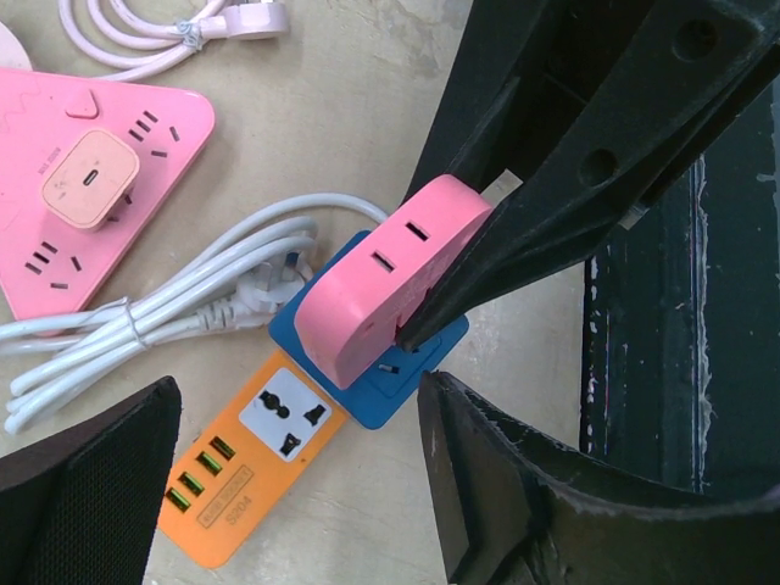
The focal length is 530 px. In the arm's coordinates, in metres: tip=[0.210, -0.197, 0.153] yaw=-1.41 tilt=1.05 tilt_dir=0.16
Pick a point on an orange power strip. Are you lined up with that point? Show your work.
Orange power strip: at (241, 463)
Spot straight below the gripper: (316, 392)
Gap right in the picture ≈ -0.035 m
Gap up in the picture ≈ -0.033 m
Picture right, in the arm's axes = (cos(yaw), sin(yaw)) = (cos(-1.41), sin(-1.41)) = (0.160, -0.987)
Picture up, in the arm's axes = (-sin(yaw), cos(yaw)) = (0.987, 0.160)
Move = gap right × picture right + gap up × picture up = -0.035 × (0.160, -0.987) + (-0.033) × (0.987, 0.160) = (-0.038, 0.029) m
Target = tip + move = (0.210, -0.197) + (-0.038, 0.029) = (0.172, -0.168) m
Length of the move = √((-0.038)² + 0.029²) = 0.048 m
Lined up (within 0.02 m)? 0.048 ≥ 0.02, so no
